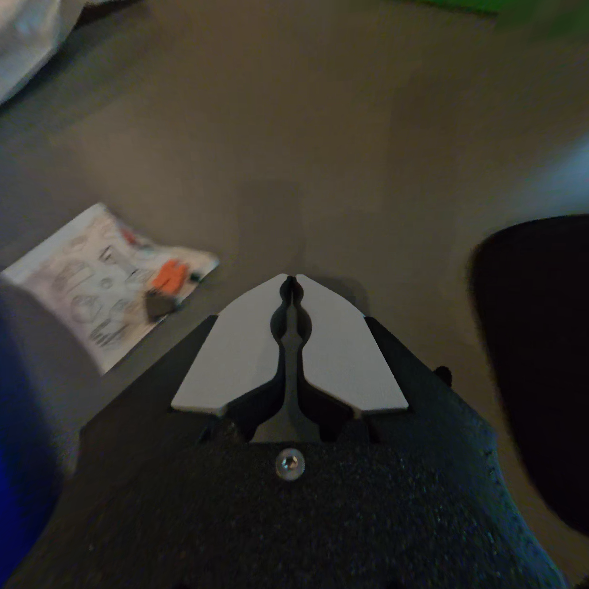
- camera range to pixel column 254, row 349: 8.0 cm
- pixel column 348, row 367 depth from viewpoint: 7.5 cm
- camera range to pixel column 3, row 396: 16.3 cm
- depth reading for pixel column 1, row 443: 15.6 cm
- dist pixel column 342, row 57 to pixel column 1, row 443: 38.8 cm
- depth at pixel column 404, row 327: 16.5 cm
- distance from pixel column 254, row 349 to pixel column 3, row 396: 20.3 cm
